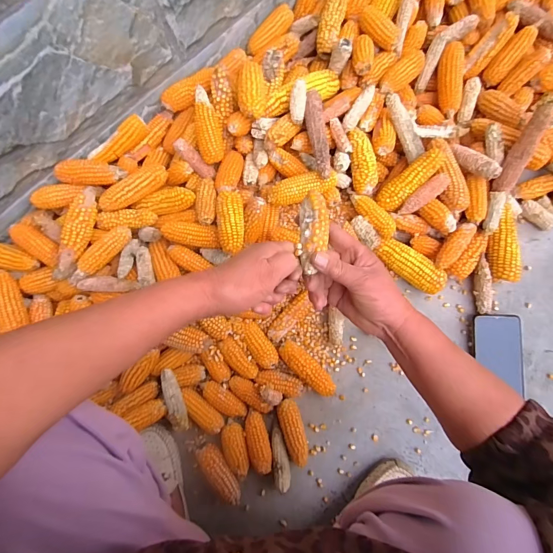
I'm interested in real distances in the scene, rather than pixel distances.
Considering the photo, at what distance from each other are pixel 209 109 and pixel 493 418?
56.3cm

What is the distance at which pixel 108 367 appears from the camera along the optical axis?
26.1 cm

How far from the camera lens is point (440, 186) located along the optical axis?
0.561 metres

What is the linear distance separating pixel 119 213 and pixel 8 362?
0.411 m

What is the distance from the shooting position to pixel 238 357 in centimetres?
59.2

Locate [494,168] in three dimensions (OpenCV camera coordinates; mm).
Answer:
(345, -171, 548)

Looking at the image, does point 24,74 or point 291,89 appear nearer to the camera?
point 24,74

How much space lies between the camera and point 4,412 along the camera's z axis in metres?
0.219

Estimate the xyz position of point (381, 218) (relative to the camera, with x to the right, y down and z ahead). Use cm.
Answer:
(17.6, -9.7, 58.1)

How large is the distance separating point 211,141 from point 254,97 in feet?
0.322

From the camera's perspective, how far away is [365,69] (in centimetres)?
59.5

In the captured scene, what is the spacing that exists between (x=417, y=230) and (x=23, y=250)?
25.68 inches

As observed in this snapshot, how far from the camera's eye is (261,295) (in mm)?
316

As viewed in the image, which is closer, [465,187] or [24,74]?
[24,74]

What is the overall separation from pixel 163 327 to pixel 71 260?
0.361 metres

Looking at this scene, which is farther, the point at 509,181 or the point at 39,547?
the point at 509,181

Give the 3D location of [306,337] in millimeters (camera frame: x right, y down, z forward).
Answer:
(54, 109, 619)

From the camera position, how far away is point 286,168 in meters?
0.599

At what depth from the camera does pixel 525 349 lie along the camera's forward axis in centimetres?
58.4

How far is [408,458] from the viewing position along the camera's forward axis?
579 mm

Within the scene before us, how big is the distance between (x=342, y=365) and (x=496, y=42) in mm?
626

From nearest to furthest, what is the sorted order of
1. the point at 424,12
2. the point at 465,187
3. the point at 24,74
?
the point at 24,74, the point at 465,187, the point at 424,12

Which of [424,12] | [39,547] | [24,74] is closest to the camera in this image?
[39,547]
